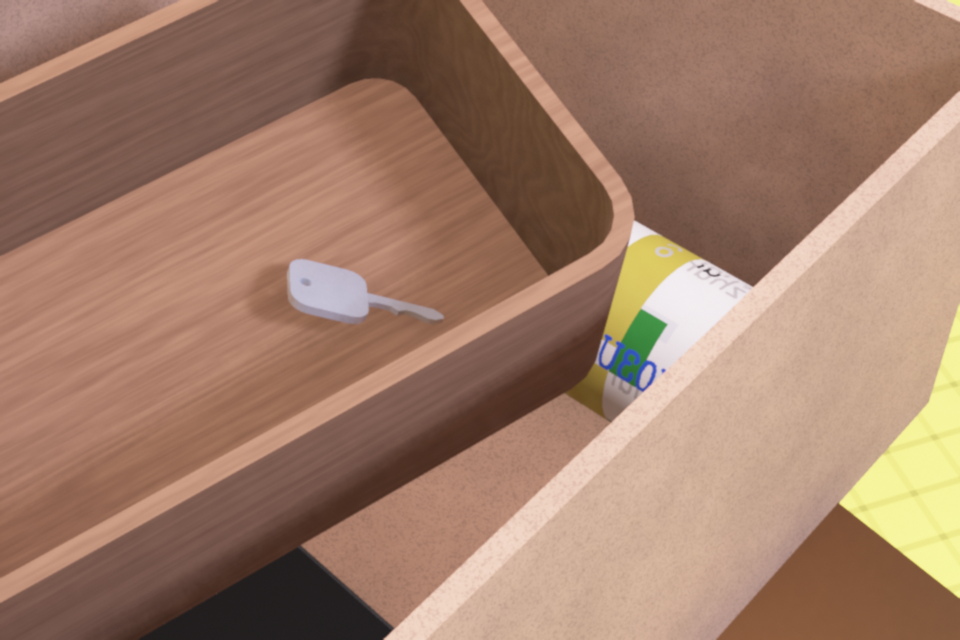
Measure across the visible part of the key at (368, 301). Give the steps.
Actual size ≈ 5.1 cm
Opposite edges: (287, 281), (442, 320)
Apparent size = √((442 - 287)² + (320 - 281)²) = 160 px
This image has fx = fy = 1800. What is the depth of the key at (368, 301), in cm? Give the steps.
Distance from the camera = focal length · actual size / apparent size = 1800 · 5.1 / 160 = 57.4 cm
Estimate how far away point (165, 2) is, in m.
0.680
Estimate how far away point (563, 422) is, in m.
0.667
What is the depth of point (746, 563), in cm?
58.7
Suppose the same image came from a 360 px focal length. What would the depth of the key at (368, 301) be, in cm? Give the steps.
Distance from the camera = focal length · actual size / apparent size = 360 · 5.1 / 160 = 11.5 cm
